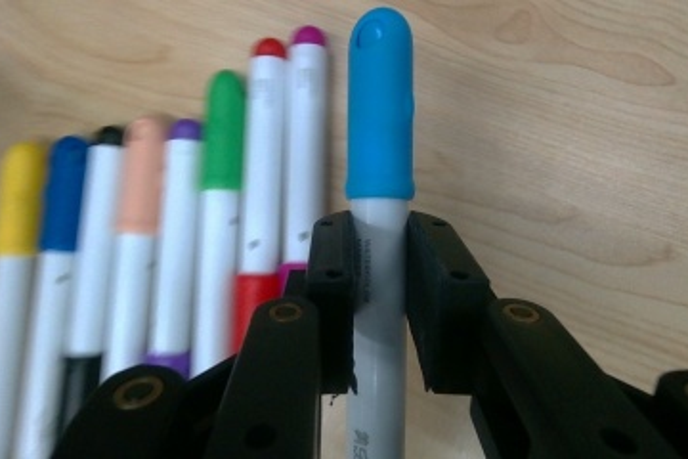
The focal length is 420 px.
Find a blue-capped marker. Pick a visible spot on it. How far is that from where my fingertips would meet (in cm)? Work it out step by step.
Where the fingertips would meet: at (370, 253), depth ~ 11.2 cm
Blue-capped marker: at (35, 433), depth ~ 15.8 cm
Forward = object depth - fingertip depth = 15.8 - 11.2 = 4.6 cm
Right of the fingertips ~ -12.5 cm
Down from the fingertips ~ 7.2 cm
Distance = sqrt(forward**2 + right**2 + down**2) = sqrt(4.6**2 + (-12.5)**2 + 7.2**2) = 15.1 cm
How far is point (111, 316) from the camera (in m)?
0.157
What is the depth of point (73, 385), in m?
0.157
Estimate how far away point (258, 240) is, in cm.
14.9
